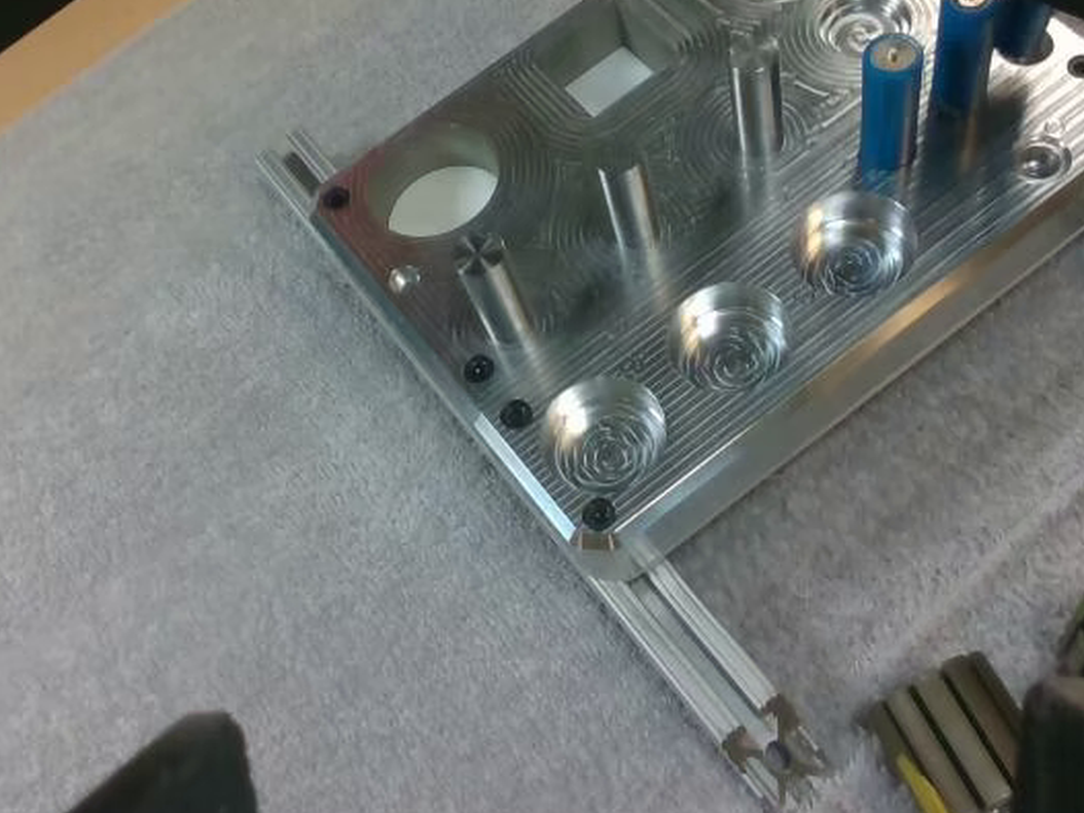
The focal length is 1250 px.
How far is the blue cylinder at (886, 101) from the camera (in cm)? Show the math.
Actual size: about 1.7 cm
Opposite edges: (863, 101), (919, 103)
Size in the image = sqrt((919 - 863)^2 + (103 - 101)^2) = 56 px
Depth = focal length * actual size / size in the image = 1250 * 1.7 / 56 = 37.9 cm
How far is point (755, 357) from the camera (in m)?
0.40
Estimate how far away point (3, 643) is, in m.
0.47
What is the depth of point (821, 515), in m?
0.43
